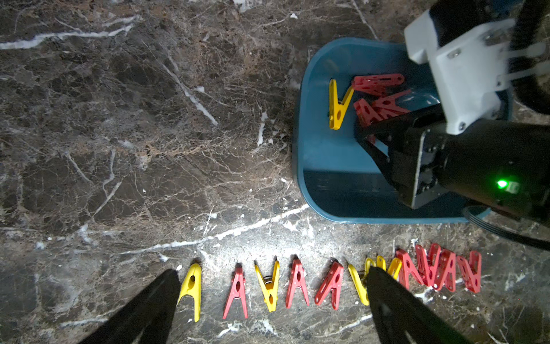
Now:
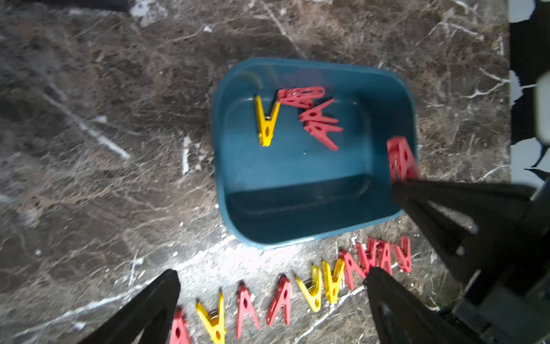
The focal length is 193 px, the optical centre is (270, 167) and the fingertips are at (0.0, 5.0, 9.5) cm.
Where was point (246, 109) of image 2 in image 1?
[321, 91]
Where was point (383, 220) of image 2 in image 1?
[450, 223]
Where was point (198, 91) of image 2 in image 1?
[279, 72]
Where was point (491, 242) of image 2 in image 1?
out of view
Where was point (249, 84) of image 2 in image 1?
[331, 66]
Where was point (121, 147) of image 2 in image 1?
[212, 114]
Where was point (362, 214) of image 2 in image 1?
[425, 211]
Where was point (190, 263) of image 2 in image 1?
[253, 227]
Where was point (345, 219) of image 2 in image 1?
[406, 211]
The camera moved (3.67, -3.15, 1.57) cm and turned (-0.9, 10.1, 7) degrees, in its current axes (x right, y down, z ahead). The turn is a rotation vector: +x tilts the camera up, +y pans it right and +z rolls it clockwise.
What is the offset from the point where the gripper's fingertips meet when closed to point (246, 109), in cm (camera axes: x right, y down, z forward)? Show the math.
Match in image 1: (321, 91)
Lens distortion: small
Corrected for the turn = (321, 91) rotated by (0.9, -10.1, -7) degrees = (277, 86)
Parallax in x = 277 − 246 = 31 px
Pixels from centre = 277 − 270 = 7 px
Depth = (focal length × move right − pixels from centre × move ahead) / parallax = (193 × 3.67 − 7 × 1.57) / 31 = (708.31 − 10.99) / 31 = 697.32 / 31 = 22.5 cm
Right of the camera ≈ -2.7 cm
Down from the camera ≈ -6.3 cm
From the fingertips = (right, down, depth) − fingertips = (-2.7, -6.3, 22.5) − (0.0, 5.0, 9.5) = (-2.7, -11.3, 13.0) cm
Between the fingers? no
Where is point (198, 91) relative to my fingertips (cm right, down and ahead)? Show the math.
Match in image 1: (279, 72)
Lens distortion: small
Corrected for the turn = (279, 72) rotated by (0.9, -10.1, -7) degrees = (233, 69)
Parallax in x = 233 − 198 = 35 px
Pixels from centre = 233 − 270 = -37 px
Depth = (focal length × move right − pixels from centre × move ahead) / parallax = (193 × 3.67 − (-37) × 1.57) / 35 = (708.31 − (-58.09)) / 35 = 766.4 / 35 = 21.9 cm
Right of the camera ≈ -8.1 cm
Down from the camera ≈ -8.0 cm
From the fingertips = (right, down, depth) − fingertips = (-8.1, -8.0, 21.9) − (0.0, 5.0, 9.5) = (-8.1, -13.0, 12.4) cm
Between the fingers? no
